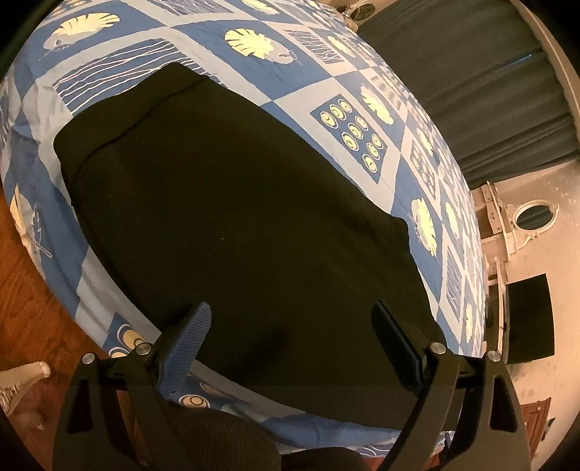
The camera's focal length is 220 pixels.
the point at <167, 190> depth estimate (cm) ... 12.1
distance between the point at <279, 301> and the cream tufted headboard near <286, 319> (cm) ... Can't see any cream tufted headboard
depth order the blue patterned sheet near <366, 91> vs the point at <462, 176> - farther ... point at <462, 176>
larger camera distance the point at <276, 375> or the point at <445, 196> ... point at <445, 196>
